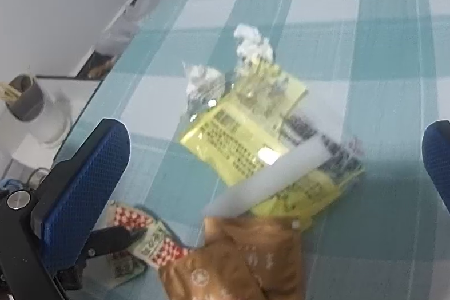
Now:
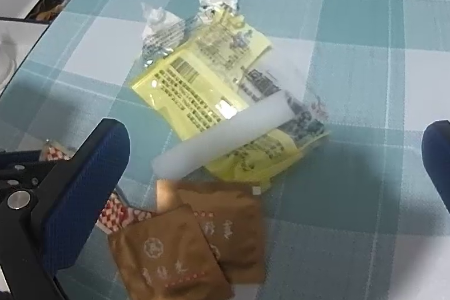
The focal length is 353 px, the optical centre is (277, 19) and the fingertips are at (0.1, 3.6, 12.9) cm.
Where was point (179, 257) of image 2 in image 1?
[224, 284]
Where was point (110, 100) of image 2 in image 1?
[160, 153]
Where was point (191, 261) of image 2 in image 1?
[235, 287]
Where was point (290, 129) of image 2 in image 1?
[328, 168]
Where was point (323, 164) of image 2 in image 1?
[361, 199]
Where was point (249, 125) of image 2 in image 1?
[289, 168]
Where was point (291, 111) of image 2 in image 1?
[329, 152]
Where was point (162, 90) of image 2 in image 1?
[207, 141]
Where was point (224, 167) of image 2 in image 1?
[268, 209]
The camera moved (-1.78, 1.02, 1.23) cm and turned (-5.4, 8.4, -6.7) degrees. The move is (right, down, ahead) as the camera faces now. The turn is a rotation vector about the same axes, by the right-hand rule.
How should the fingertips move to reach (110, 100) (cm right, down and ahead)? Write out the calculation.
Same point in image 1: (160, 153)
Lens distortion: too large to triangulate
Depth ≈ 25.2 cm
Right of the camera ≈ -13.3 cm
Down from the camera ≈ 6.4 cm
From the fingertips = (right, down, depth) - fingertips = (-13.3, 6.4, 25.2) - (0.1, 3.6, 12.9) = (-13.4, 2.8, 12.3) cm
Between the fingers? no
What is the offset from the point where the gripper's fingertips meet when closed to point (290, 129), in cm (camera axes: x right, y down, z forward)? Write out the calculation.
Same point in image 1: (328, 168)
Lens distortion: significant, but it mostly cancels in the depth
With the camera's turn undone = (328, 168) rotated by (5.4, -8.4, 6.7) degrees = (260, 131)
Disparity in x = 260 - 290 = -30 px
Pixels from centre = 260 - 277 = -17 px
Depth = (focal length × move right - pixels from centre × move ahead) / disparity = (353 × (-1.78) - (-17) × 1.23) / (-30) = (-628.34 - (-20.91)) / (-30) = -607.43 / (-30) = 20.2 cm
Right of the camera ≈ 0.7 cm
Down from the camera ≈ 6.5 cm
From the fingertips = (right, down, depth) - fingertips = (0.7, 6.5, 20.2) - (0.1, 3.6, 12.9) = (0.6, 2.9, 7.3) cm
Between the fingers? no
